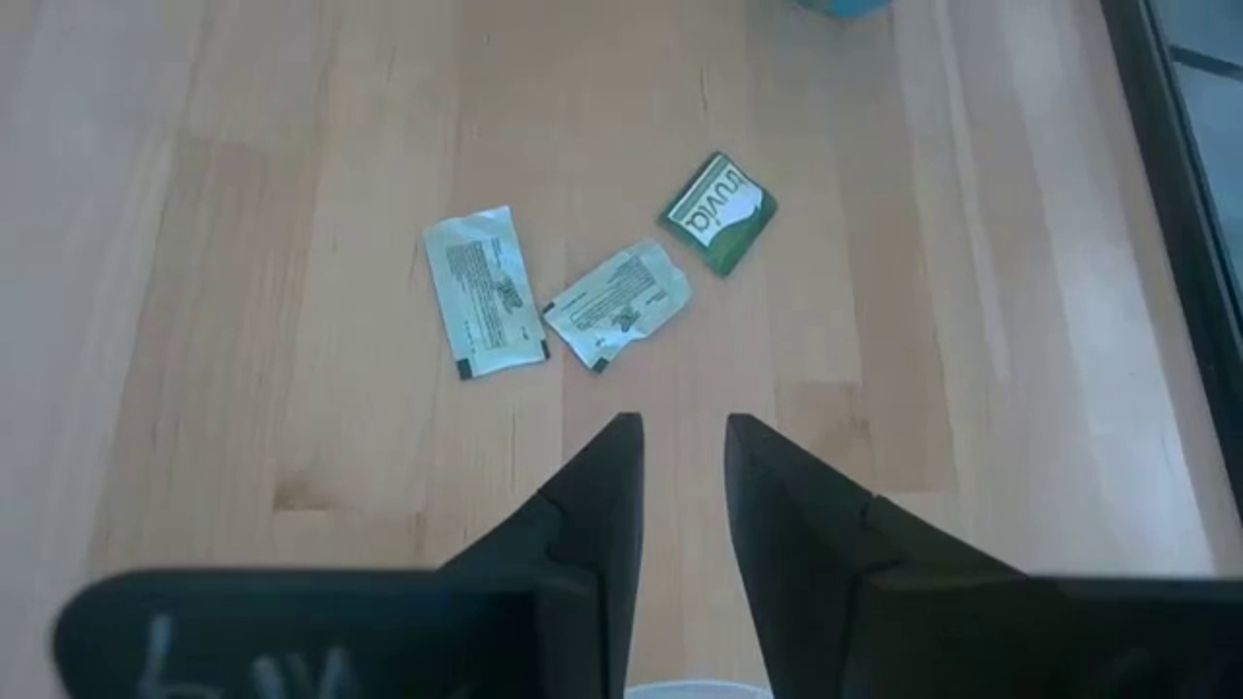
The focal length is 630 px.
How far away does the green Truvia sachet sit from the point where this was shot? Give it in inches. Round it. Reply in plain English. The green Truvia sachet is at a depth of 11 inches.
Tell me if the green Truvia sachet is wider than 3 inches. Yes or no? No.
